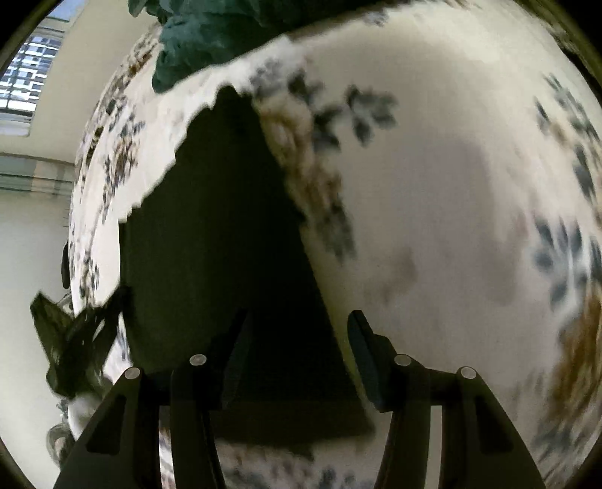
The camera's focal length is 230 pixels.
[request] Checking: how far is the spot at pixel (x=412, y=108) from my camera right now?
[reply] It's 163 mm away.
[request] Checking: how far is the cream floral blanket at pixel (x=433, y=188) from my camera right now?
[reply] It's 162 mm away.
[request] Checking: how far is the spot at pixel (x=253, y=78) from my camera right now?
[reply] It's 237 mm away.
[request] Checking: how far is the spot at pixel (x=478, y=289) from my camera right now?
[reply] It's 146 mm away.
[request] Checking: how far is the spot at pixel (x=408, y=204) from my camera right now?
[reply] It's 171 mm away.
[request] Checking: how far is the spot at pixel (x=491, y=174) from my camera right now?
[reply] It's 139 mm away.
